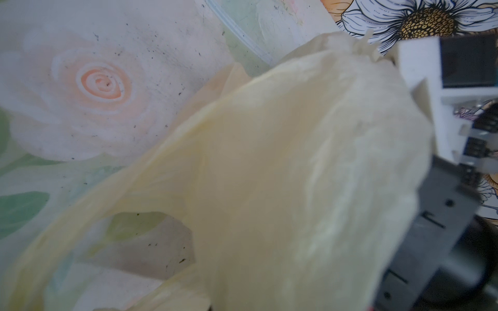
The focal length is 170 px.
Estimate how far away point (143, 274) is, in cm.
12.9
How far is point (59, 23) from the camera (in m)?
0.135
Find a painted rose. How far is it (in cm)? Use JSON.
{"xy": [75, 97], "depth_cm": 13.0}
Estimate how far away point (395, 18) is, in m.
0.405
